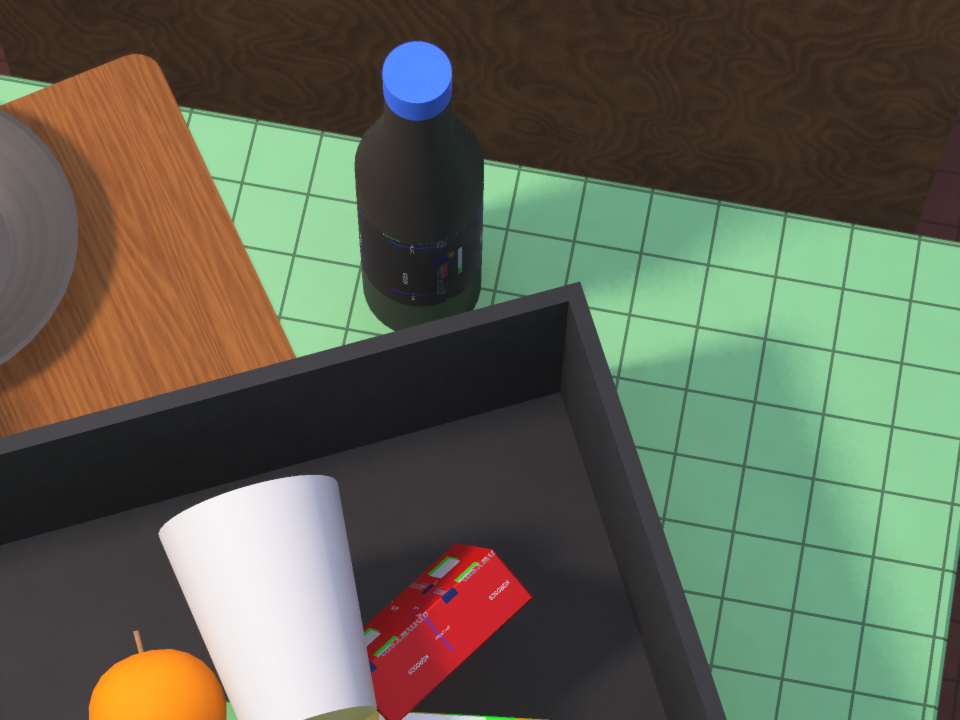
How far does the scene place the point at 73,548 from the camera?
4.726 ft

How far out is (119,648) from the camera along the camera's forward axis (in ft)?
4.67

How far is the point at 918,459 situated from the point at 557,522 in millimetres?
182

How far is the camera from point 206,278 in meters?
1.50

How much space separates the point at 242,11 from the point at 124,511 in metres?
0.72

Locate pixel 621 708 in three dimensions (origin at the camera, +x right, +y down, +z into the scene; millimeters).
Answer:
(67, 166, 1413)

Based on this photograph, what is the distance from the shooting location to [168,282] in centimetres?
149.6

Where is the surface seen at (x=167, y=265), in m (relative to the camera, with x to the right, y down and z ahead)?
(-0.158, -0.048, 1.499)

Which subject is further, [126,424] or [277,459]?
[277,459]

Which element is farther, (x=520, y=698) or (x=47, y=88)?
(x=47, y=88)

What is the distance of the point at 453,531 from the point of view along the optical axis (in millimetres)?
1445

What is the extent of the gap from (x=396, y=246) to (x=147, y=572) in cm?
20.4

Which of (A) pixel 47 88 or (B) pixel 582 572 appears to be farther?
(A) pixel 47 88

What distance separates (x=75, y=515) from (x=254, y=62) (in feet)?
2.58

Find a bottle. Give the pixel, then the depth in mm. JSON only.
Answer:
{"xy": [419, 196], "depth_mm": 1345}

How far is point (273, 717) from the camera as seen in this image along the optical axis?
4.210ft

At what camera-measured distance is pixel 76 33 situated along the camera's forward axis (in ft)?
7.14

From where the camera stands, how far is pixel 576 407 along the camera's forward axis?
1.43 metres
